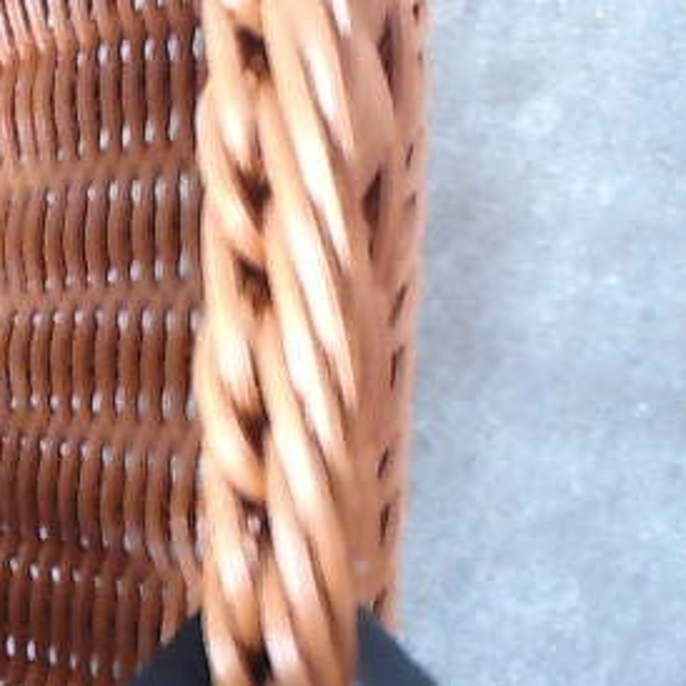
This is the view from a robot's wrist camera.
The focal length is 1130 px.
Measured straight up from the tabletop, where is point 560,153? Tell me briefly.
Relative to the tabletop, the height of point 560,153 is 0.0 cm.
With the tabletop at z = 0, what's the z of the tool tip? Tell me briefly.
The tool tip's height over the tabletop is 12.2 cm.
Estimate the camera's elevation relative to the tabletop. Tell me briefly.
The camera is 24.0 cm above the tabletop.
